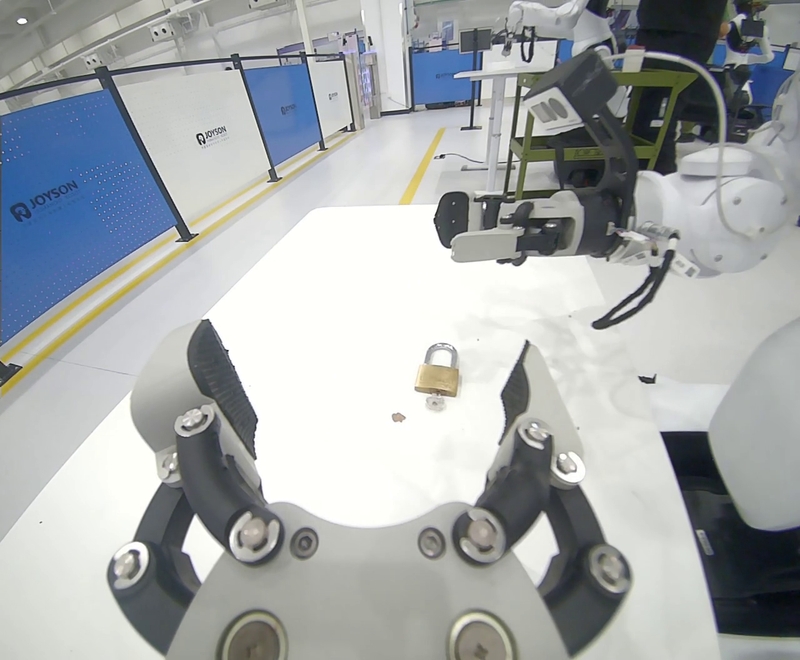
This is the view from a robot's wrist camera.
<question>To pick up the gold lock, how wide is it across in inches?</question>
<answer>Width-wise, the gold lock comes in at 1.6 inches.</answer>
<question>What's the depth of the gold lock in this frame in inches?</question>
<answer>The gold lock sits 12.8 inches from the camera.</answer>
